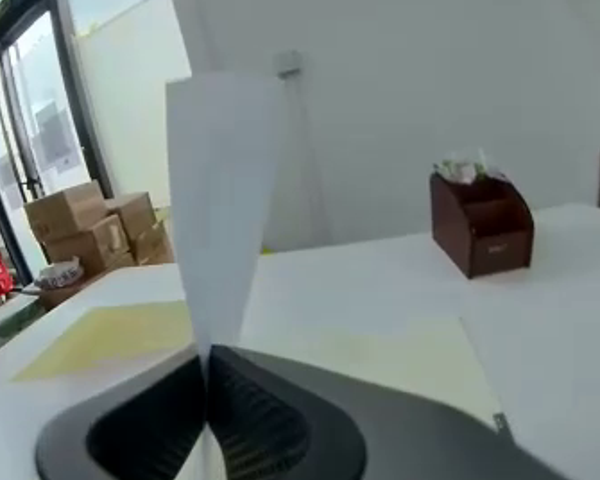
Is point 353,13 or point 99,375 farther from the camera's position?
point 353,13

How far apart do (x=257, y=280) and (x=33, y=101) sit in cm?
227.0

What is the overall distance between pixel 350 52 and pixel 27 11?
2.306m

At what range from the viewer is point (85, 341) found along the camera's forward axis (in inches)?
10.81

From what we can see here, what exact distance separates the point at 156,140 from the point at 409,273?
1.443m

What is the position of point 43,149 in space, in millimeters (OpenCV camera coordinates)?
(-1859, -669, 1342)

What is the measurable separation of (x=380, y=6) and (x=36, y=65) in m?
2.235

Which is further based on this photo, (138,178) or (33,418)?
(138,178)

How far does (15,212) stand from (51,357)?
269.7cm

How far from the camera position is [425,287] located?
0.387 m

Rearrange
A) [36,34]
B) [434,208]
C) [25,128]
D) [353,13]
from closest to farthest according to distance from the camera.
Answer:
1. [434,208]
2. [353,13]
3. [36,34]
4. [25,128]

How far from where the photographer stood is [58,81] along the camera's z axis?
1.151m

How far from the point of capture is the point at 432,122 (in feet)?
3.104

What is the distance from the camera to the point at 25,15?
35.58 inches

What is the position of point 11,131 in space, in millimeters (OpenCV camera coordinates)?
(-2272, -877, 1265)

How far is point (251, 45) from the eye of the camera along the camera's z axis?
85.7cm

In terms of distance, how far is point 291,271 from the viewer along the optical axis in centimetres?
50.1

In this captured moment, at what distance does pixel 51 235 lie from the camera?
2.382 feet

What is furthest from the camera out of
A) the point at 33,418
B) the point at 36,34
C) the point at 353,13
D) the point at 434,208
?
the point at 36,34

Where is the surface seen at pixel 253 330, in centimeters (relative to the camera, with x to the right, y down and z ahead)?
(-5.8, 12.2, 35.6)

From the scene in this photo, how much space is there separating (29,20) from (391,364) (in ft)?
8.850

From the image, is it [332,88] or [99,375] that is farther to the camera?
[332,88]

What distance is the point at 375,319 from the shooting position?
344mm
